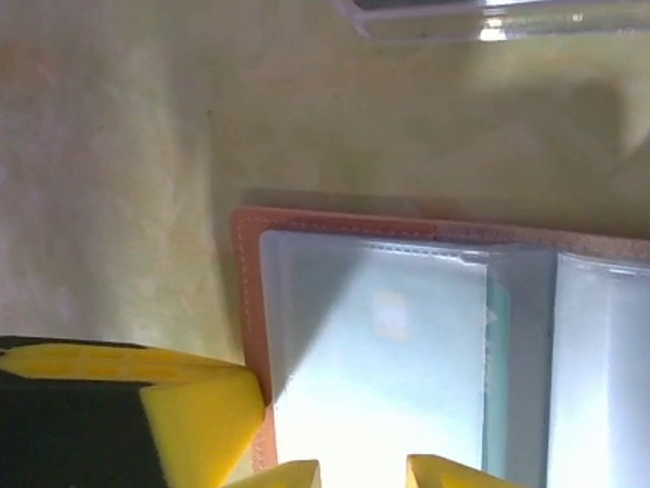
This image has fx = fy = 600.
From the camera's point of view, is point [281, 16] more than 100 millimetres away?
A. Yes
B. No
A
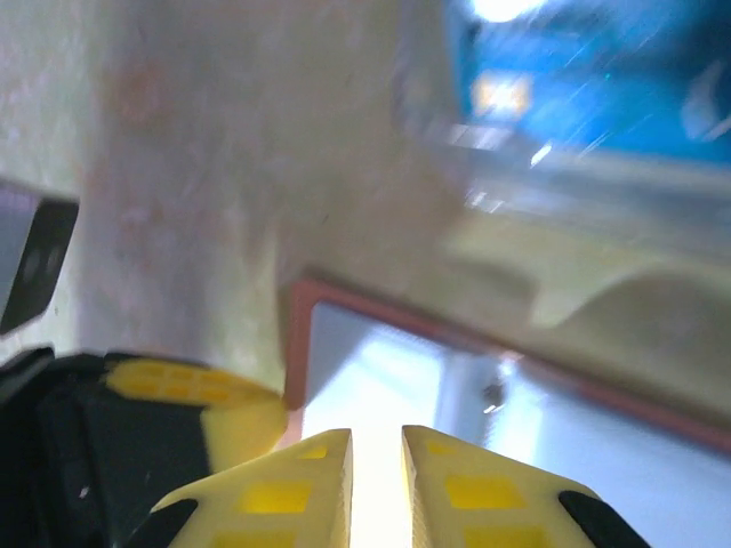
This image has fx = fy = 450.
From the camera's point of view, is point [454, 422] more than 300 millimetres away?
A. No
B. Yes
A
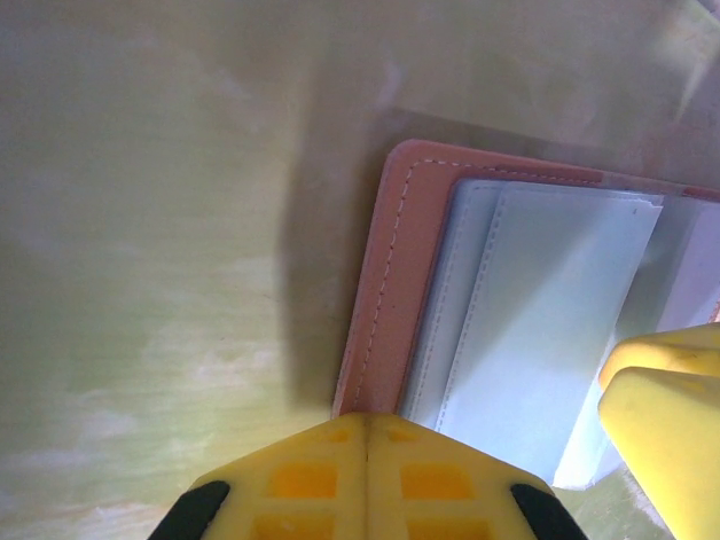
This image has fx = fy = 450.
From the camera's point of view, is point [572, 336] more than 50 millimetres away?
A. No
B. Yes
B
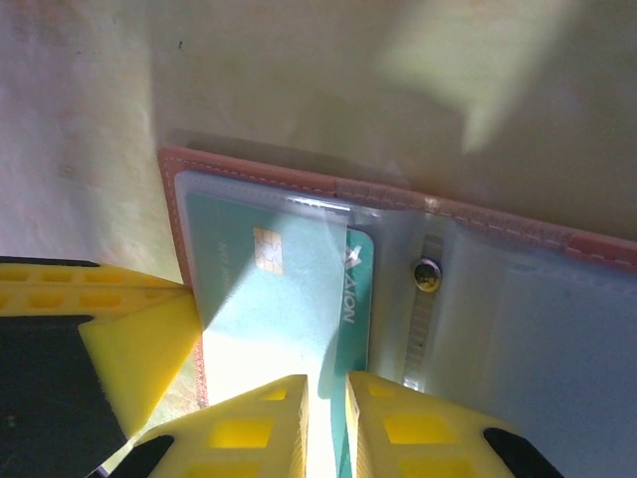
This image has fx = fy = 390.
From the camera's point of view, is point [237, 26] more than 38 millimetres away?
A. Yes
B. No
A
